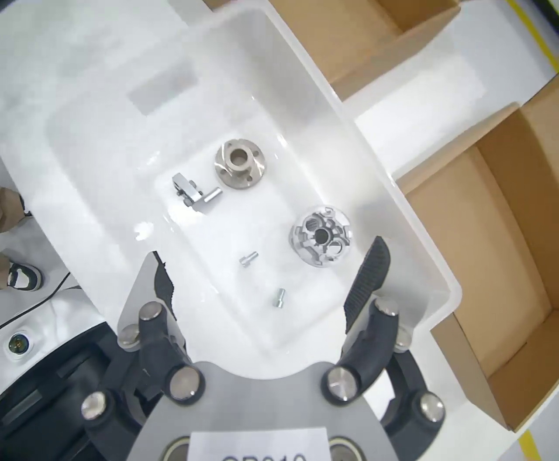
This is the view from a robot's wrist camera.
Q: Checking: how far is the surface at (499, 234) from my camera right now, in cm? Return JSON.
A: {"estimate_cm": 27.2}
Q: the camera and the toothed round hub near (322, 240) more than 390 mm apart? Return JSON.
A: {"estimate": false}
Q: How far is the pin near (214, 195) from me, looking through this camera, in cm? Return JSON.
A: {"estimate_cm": 23.0}
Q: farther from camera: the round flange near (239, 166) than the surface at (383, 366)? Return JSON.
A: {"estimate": true}
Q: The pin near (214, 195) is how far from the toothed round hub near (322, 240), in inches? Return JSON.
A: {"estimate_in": 4.9}
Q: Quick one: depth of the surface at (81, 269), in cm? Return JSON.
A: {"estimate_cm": 22.3}
